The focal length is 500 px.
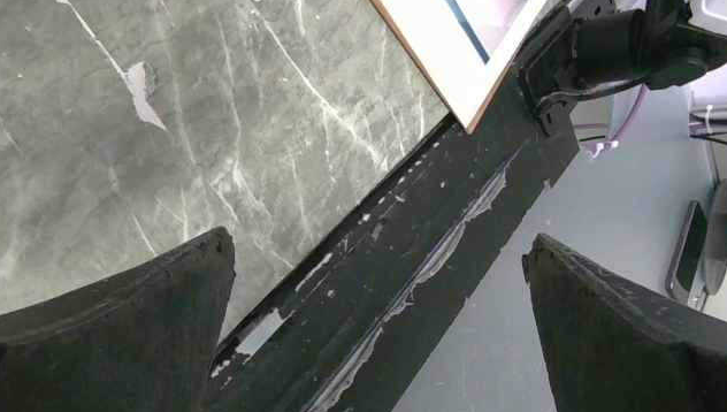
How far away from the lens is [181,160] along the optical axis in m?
0.25

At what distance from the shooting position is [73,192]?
222 millimetres

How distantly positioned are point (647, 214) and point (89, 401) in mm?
650

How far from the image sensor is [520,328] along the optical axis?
0.43m

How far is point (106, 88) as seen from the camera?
0.744ft

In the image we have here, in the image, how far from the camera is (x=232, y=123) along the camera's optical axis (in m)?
0.26

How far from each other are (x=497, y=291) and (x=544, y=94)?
17.8 cm

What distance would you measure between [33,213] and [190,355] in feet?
0.45

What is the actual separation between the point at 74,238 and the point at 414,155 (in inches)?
8.34

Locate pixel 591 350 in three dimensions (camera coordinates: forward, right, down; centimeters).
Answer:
(9.8, 4.6, 2.9)

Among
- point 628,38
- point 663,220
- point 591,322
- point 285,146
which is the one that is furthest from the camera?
point 663,220

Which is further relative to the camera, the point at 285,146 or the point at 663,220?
the point at 663,220

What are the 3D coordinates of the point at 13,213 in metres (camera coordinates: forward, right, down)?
(0.210, -0.141, 0.003)

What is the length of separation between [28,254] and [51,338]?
167mm

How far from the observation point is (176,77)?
0.24 meters

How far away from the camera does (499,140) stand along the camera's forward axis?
404mm

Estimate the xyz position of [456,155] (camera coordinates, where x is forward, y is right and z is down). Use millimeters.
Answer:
(371, 71, -38)

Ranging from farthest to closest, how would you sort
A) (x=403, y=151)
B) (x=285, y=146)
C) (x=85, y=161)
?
(x=403, y=151) > (x=285, y=146) > (x=85, y=161)

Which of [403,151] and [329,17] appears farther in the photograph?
[403,151]

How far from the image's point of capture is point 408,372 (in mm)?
347

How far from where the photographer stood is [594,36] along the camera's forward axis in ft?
1.41

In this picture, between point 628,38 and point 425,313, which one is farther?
point 628,38

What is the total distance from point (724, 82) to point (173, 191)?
759 mm
